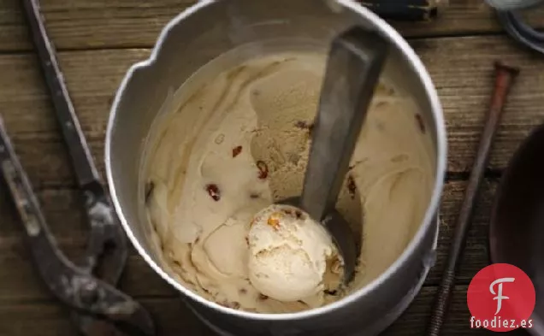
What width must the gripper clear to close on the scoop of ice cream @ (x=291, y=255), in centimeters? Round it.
6
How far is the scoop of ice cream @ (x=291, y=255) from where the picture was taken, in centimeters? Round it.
75
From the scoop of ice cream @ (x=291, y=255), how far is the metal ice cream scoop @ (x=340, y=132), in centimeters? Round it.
11
